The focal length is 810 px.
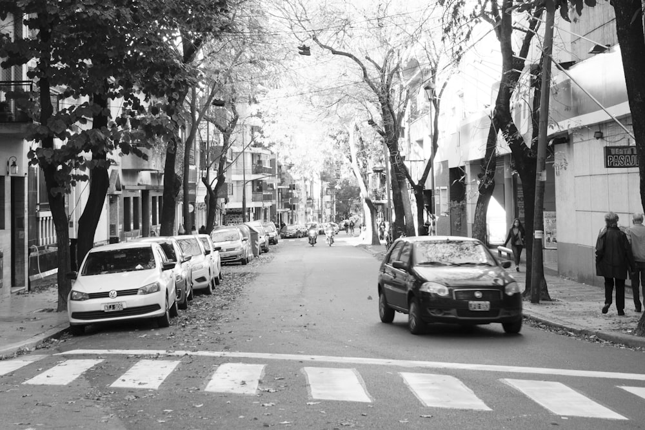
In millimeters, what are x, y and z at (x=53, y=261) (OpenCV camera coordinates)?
(-8873, 1534, 26719)

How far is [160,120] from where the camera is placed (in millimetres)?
16484

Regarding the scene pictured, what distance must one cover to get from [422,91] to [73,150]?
33407mm

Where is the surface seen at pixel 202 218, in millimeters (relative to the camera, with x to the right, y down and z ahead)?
(-9429, 253, 63406)

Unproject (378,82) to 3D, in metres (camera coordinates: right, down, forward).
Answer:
(2.38, -5.64, 34.50)

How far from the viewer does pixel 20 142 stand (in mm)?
23141

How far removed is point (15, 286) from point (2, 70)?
6.09 meters

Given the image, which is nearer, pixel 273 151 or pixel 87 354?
pixel 87 354

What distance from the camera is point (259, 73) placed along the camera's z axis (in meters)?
29.0

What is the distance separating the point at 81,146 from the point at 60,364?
6358mm

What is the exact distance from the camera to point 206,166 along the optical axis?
4178cm

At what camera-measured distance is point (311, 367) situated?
1012cm

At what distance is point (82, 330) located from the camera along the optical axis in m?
14.8

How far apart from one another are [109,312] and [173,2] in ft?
22.4

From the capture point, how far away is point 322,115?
39312mm

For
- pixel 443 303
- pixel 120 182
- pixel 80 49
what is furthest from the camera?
pixel 120 182

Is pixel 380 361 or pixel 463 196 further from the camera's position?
pixel 463 196

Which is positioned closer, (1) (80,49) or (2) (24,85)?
(1) (80,49)

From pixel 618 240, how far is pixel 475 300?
373 cm

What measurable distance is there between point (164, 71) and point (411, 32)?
15141mm

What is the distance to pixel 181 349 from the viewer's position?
12055 millimetres

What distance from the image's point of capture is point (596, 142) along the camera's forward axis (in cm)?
2075

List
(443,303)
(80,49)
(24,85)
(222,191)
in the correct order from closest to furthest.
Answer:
(443,303) < (80,49) < (24,85) < (222,191)
